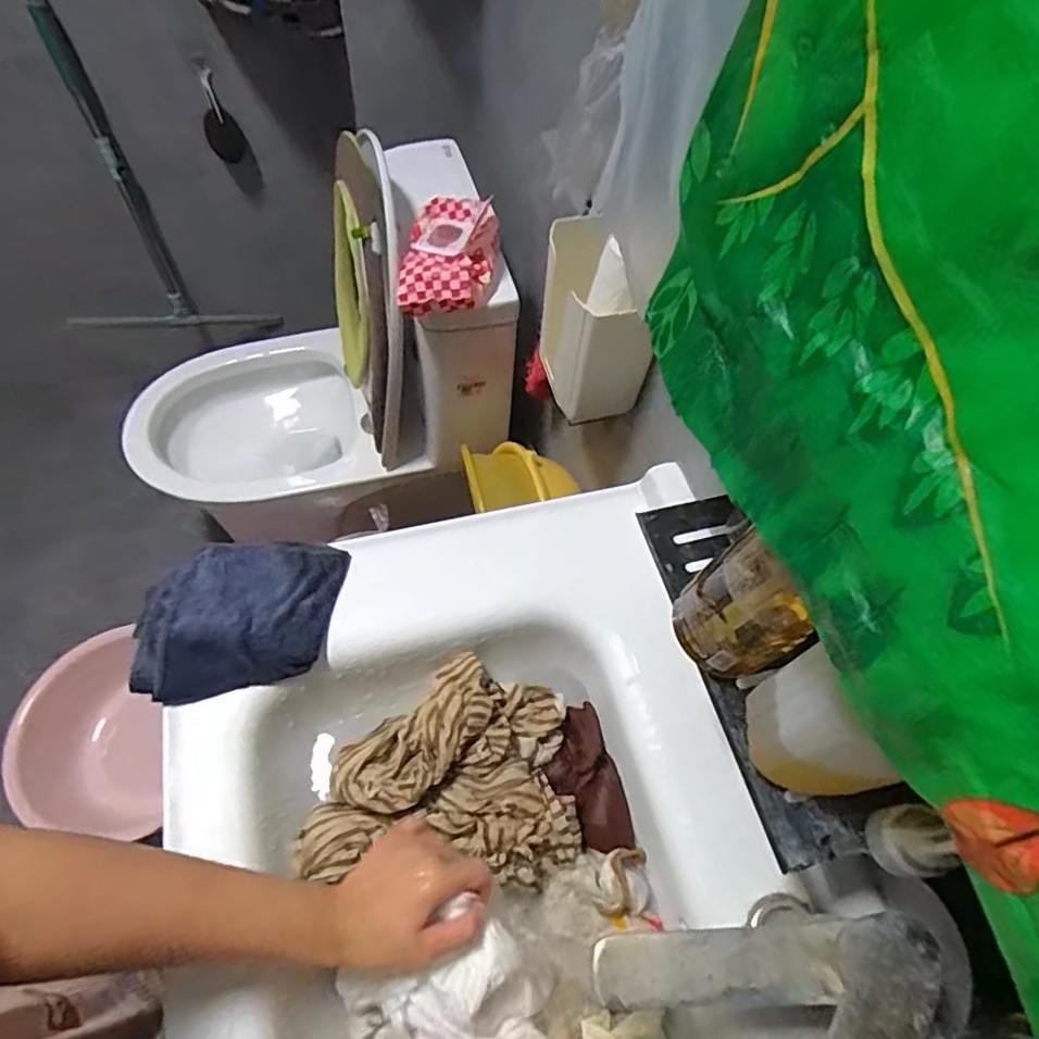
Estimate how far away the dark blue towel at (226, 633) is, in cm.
55.4
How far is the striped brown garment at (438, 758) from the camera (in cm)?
54.8
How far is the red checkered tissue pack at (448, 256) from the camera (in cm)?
85.0
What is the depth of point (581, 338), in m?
0.636
